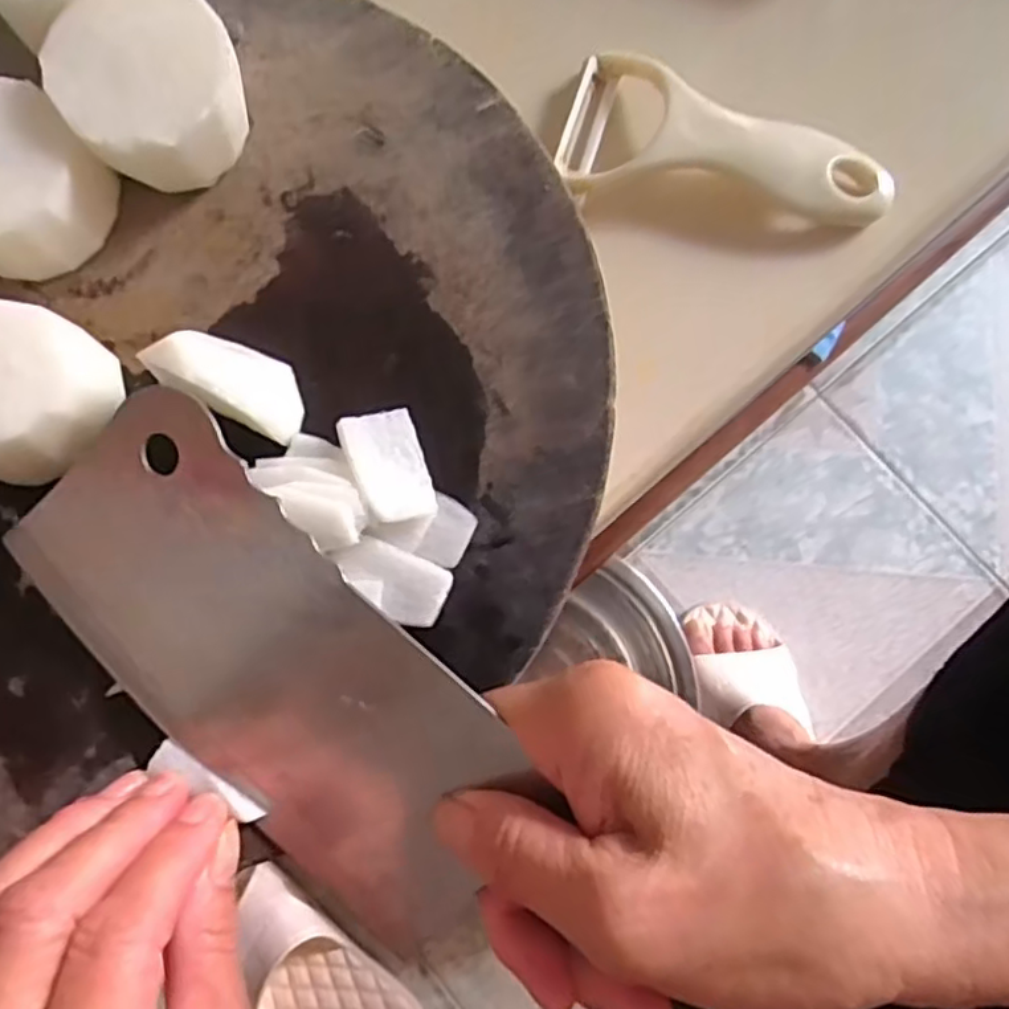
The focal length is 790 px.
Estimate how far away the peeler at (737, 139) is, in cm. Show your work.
Edges: (559, 141), (895, 183)
Real size: about 12.6 cm
Size in pixels = sqrt((895 - 559)^2 + (183 - 141)^2) = 339 px
Depth = focal length * real size / size in pixels = 790 * 12.6 / 339 = 29.4 cm
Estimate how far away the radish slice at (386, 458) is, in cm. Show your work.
Edges: (371, 413), (403, 521)
Real size: about 3.4 cm
Size in pixels = sqrt((403 - 371)^2 + (521 - 413)^2) = 113 px
Depth = focal length * real size / size in pixels = 790 * 3.4 / 113 = 23.8 cm
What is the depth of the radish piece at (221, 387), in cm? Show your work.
Edges: (142, 349), (301, 428)
Real size: about 5.3 cm
Size in pixels = sqrt((301 - 142)^2 + (428 - 349)^2) = 178 px
Depth = focal length * real size / size in pixels = 790 * 5.3 / 178 = 23.5 cm
